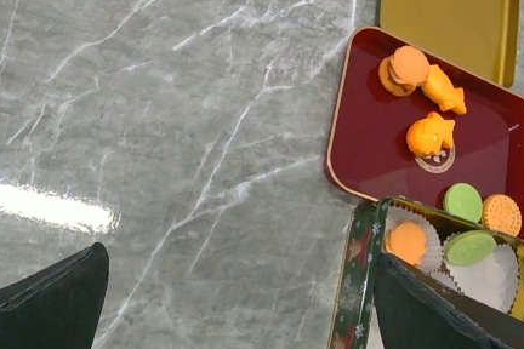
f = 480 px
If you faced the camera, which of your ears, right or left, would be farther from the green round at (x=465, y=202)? Right
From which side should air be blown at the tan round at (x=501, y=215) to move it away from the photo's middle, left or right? Left
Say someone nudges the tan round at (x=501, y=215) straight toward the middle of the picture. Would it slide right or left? Left
